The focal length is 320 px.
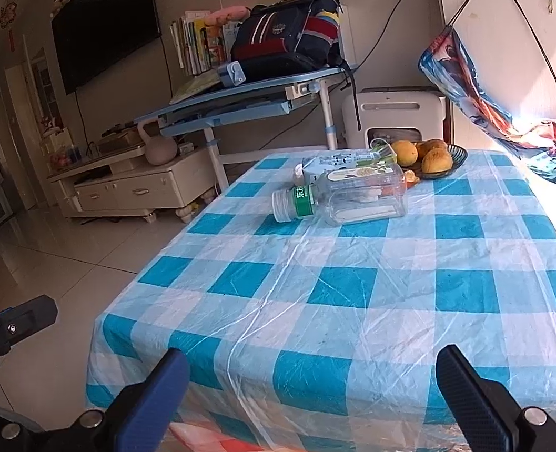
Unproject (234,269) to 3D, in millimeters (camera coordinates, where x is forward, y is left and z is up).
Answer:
(350, 47, -46)

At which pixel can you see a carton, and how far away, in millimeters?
(339, 162), 424 millimeters

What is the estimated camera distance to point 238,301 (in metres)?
0.300

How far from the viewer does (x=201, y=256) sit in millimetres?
393

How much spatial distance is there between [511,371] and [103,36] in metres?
2.370

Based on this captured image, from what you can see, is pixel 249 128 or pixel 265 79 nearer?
pixel 265 79

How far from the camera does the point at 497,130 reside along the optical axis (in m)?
0.808

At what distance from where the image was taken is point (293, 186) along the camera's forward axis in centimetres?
52.7

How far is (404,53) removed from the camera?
3.564ft

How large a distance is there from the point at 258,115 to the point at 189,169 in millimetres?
636

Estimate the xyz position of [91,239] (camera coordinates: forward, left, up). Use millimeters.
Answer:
(1820, 1190, -50)

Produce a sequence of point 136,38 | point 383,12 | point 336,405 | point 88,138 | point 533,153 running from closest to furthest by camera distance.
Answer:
1. point 336,405
2. point 533,153
3. point 383,12
4. point 136,38
5. point 88,138

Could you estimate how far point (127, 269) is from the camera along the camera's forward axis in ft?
4.441

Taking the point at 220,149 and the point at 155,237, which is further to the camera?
the point at 220,149

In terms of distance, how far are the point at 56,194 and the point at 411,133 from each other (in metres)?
2.644

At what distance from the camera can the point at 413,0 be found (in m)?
0.948

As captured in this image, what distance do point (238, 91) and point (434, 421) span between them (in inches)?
38.16

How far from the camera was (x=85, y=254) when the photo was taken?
163.8 centimetres
